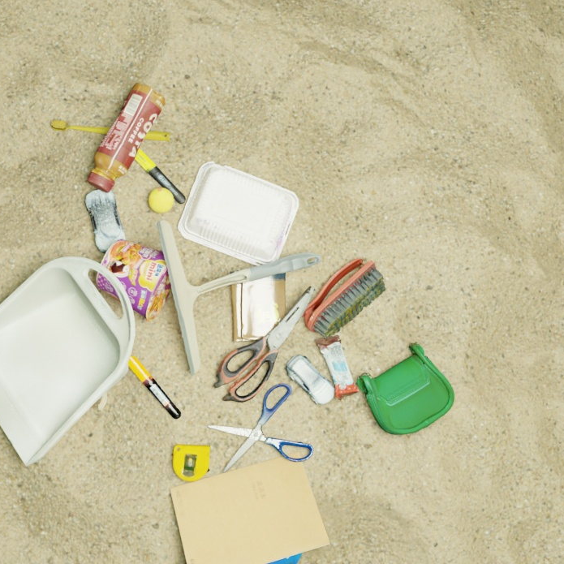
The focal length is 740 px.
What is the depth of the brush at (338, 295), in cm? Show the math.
Edges: (306, 328), (375, 266)
Actual size across the view ≈ 14.8 cm
Size in pixels = sqrt((375 - 306)^2 + (328 - 266)^2) = 93 px
Depth = focal length * actual size / size in pixels = 740 * 14.8 / 93 = 117.8 cm
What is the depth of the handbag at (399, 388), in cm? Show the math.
Edges: (374, 417), (443, 374)
Actual size across the view ≈ 12.9 cm
Size in pixels = sqrt((443 - 374)^2 + (417 - 374)^2) = 81 px
Depth = focal length * actual size / size in pixels = 740 * 12.9 / 81 = 117.9 cm
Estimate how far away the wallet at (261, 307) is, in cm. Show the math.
Edges: (258, 279), (258, 338)
Actual size across the view ≈ 9.5 cm
Size in pixels = 338 - 279 = 59 px
Depth = focal length * actual size / size in pixels = 740 * 9.5 / 59 = 119.2 cm
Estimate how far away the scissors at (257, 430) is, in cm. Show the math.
Edges: (208, 426), (289, 397)
Actual size across the view ≈ 13.5 cm
Size in pixels = sqrt((289 - 208)^2 + (426 - 397)^2) = 86 px
Depth = focal length * actual size / size in pixels = 740 * 13.5 / 86 = 116.2 cm
